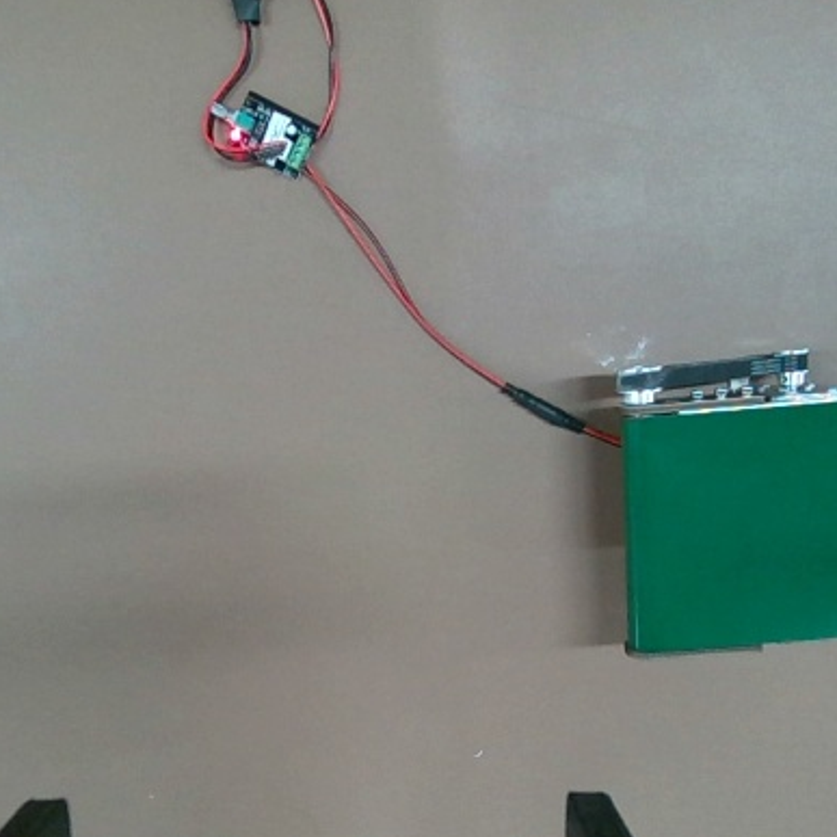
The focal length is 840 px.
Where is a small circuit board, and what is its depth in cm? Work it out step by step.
Position in the image: (267, 122)
Edge pixels: (233, 115), (308, 154)
Apparent size = sqrt((308 - 233)^2 + (154 - 115)^2) = 85 px
Real size ≈ 5.2 cm
Depth = focal length * real size / apparent size = 840 * 5.2 / 85 = 51.4 cm
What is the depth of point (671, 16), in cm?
50.3
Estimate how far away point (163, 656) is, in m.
0.608
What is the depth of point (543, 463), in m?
0.567
